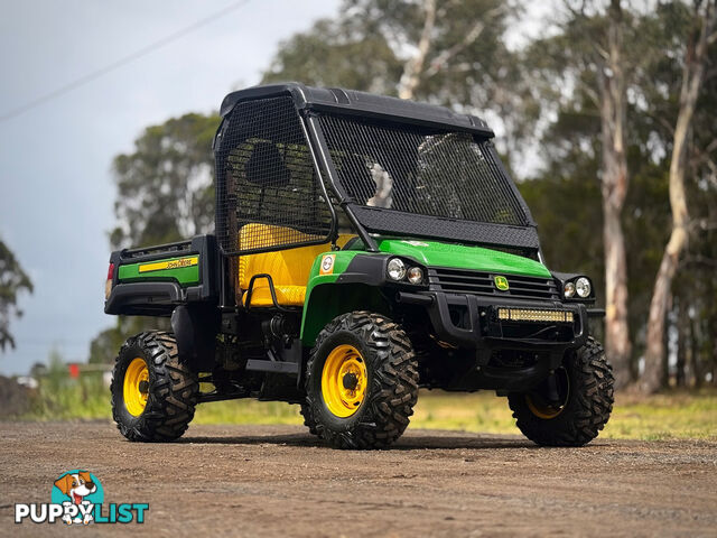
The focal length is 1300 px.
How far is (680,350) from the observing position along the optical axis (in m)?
43.8

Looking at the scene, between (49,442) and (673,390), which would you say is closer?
(49,442)

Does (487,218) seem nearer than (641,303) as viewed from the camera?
Yes

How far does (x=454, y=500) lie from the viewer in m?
6.66

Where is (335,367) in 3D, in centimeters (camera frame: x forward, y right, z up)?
(1028, -18, -77)

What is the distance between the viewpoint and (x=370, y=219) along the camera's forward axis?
1054cm

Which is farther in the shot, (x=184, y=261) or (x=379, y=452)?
(x=184, y=261)

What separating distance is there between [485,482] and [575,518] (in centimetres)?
156

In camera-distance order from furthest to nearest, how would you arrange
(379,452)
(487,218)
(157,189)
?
(157,189) → (487,218) → (379,452)

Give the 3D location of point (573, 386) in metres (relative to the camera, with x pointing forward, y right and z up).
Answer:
(10.99, 1.81, -0.99)

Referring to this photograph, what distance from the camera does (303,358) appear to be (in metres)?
10.9

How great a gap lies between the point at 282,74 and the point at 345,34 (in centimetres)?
261

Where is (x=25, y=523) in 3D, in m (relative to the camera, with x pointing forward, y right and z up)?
(6.02, -1.54, -1.18)

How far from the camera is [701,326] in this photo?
44.0 metres

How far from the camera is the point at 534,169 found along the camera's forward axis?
48.3 meters

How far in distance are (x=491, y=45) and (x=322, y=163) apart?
33.2 m

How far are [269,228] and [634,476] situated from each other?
14.7ft

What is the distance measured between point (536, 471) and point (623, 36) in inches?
1175

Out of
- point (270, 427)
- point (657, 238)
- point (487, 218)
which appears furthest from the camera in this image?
point (657, 238)

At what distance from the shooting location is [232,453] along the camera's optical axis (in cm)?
1002

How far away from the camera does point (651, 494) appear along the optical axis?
700 cm

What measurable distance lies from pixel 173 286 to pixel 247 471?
4019mm

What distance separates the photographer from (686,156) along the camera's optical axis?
3769cm
